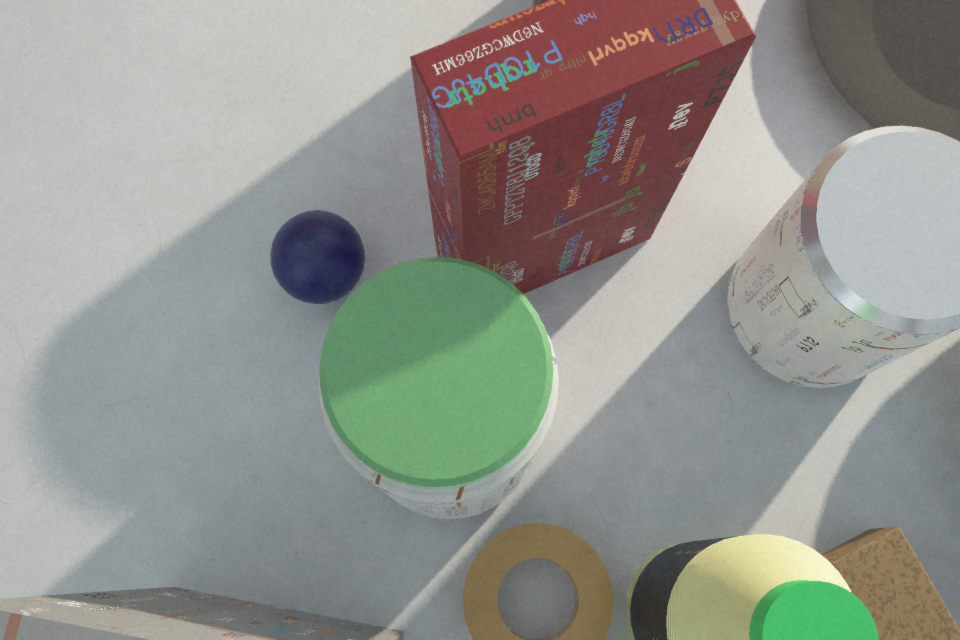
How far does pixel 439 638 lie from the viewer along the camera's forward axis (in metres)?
0.405

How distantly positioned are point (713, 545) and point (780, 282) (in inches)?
4.05

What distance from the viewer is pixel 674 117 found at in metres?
0.308

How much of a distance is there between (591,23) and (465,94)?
41mm

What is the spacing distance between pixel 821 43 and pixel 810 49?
16 mm

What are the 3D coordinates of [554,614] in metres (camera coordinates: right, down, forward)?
(0.030, 0.120, 0.407)

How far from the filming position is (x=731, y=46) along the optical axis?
0.274 metres

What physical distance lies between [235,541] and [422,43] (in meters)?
0.241

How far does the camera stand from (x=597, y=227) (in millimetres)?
388

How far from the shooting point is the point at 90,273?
442 millimetres

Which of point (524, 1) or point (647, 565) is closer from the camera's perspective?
point (647, 565)

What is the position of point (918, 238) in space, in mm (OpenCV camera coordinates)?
(145, -27, 330)

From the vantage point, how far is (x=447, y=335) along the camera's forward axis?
0.289m

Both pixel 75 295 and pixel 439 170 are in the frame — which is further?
pixel 75 295

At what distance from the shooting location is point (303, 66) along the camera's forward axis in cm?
46.6

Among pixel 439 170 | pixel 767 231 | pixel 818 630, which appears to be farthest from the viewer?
pixel 767 231

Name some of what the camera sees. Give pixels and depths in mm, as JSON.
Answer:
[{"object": "jar", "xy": [439, 385], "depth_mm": 285}]

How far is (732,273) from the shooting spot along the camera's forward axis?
43.5cm
